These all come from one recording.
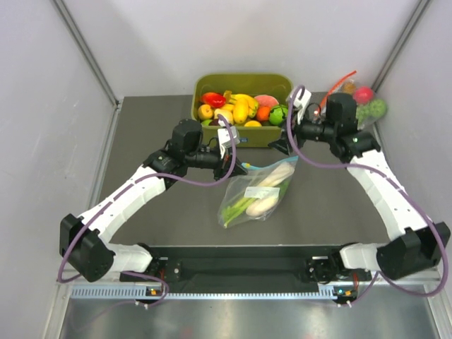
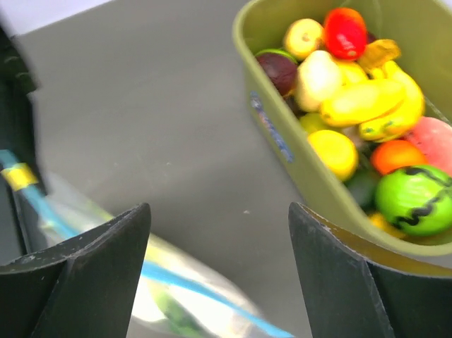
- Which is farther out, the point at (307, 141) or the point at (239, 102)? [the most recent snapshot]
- the point at (239, 102)
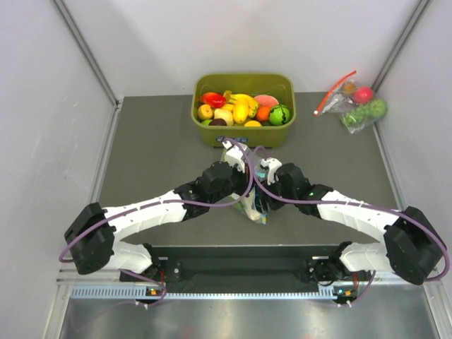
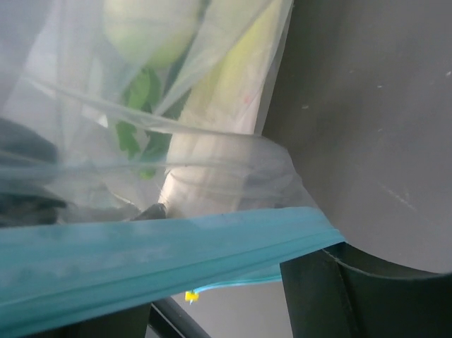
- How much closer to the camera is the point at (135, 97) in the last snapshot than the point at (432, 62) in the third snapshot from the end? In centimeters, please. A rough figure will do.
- 20 cm
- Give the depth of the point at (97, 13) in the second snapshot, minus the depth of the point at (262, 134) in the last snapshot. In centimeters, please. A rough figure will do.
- 42 cm
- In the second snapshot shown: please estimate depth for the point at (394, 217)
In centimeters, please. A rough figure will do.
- around 30 cm
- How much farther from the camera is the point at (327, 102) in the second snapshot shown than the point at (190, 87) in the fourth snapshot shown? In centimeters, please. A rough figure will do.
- 18 cm
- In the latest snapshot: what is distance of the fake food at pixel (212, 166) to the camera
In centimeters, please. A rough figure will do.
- around 19 cm
